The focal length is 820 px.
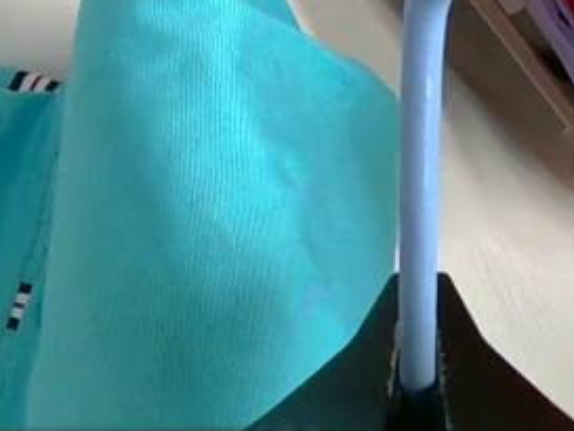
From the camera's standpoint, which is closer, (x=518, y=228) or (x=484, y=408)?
(x=484, y=408)

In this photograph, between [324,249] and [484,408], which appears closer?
[484,408]

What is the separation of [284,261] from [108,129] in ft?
0.15

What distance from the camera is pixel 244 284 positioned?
17.6 centimetres

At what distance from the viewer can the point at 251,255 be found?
0.18 metres

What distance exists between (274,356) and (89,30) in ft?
0.27

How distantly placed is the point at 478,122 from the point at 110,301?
0.36 meters

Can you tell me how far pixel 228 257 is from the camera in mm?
175

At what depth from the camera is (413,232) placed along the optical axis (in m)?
0.11

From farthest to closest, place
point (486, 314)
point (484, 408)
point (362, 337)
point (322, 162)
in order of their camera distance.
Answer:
point (486, 314), point (322, 162), point (362, 337), point (484, 408)

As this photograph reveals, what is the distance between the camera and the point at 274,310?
0.583 ft

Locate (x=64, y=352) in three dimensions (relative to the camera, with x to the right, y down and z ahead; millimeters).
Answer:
(-48, 30, 190)

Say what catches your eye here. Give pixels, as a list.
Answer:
- thin light-blue hanger (421,165)

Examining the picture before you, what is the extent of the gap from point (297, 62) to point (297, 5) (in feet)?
0.94

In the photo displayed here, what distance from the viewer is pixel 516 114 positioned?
489mm

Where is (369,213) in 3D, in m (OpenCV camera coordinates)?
(0.021, -0.001, 0.206)

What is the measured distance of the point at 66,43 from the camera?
420 millimetres

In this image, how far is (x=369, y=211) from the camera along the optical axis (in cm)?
20.6
